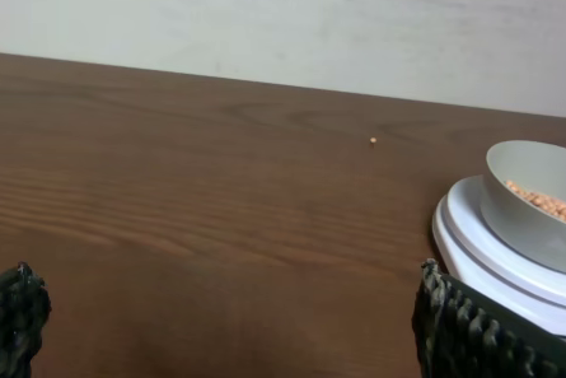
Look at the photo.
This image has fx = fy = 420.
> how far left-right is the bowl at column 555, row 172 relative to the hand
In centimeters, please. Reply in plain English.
Centering the tool tip on the bowl at column 555, row 172 calls for a sideways translation of 26.9 cm right.
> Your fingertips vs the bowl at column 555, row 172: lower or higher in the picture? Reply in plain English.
The fingertips are lower in the picture.
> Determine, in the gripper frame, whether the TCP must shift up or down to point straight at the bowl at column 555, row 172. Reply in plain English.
To aim directly at the bowl at column 555, row 172, the end effector must shift, in its own frame, down.
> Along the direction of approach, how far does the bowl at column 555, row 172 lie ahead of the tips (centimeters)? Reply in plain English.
The forward offset of the bowl at column 555, row 172 from the gripper's fingertips along the approach axis is 23.0 cm.
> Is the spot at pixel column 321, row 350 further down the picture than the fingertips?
Yes.
